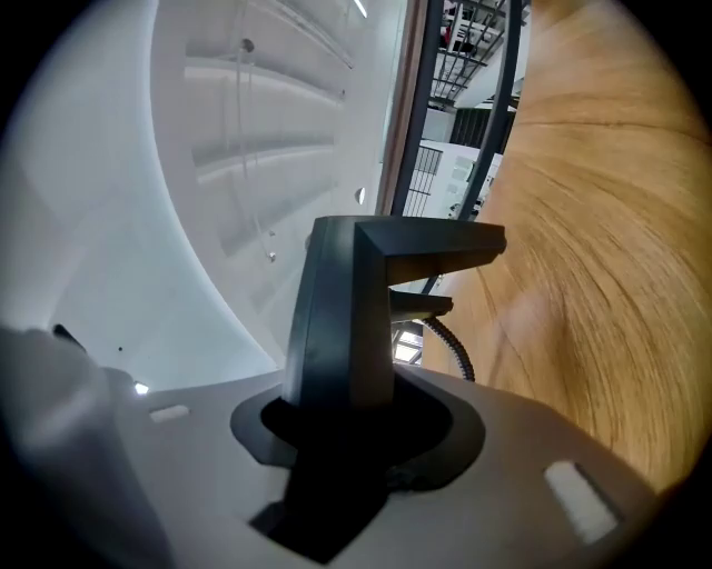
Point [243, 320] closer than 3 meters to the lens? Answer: yep
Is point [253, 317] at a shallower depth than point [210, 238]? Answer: nope
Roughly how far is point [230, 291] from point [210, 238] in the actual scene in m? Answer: around 0.55 meters
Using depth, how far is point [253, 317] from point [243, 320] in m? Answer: around 0.16 meters
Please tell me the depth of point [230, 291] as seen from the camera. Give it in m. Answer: around 1.36 meters
